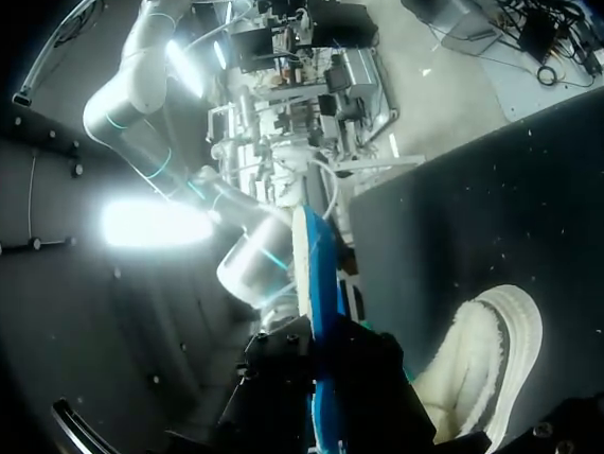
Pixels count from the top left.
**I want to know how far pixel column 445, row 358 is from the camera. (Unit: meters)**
0.14 m

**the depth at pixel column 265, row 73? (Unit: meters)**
4.14 m

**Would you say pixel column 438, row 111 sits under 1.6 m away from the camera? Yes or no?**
Yes

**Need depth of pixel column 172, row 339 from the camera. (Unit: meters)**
2.65 m

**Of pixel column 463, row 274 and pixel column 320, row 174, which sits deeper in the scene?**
Pixel column 320, row 174

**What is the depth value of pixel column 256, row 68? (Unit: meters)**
1.75 m

